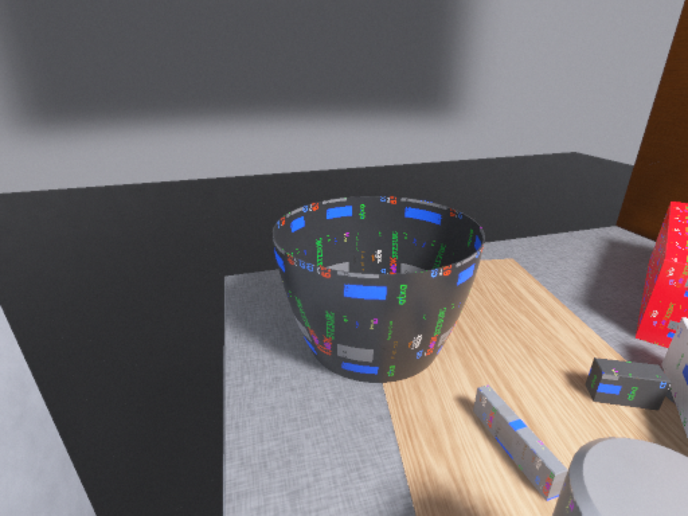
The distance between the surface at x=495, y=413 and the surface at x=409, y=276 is 5 inches.
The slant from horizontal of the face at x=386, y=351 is 75°.
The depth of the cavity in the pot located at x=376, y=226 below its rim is 5 inches.
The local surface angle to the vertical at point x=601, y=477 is 90°.
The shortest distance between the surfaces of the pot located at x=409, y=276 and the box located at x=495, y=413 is 2 inches.
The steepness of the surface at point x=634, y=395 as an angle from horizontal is 90°.
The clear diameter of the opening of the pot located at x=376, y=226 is 8 inches.
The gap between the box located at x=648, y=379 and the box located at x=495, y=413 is 4 inches.
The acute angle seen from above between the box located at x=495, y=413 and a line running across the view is 71°.
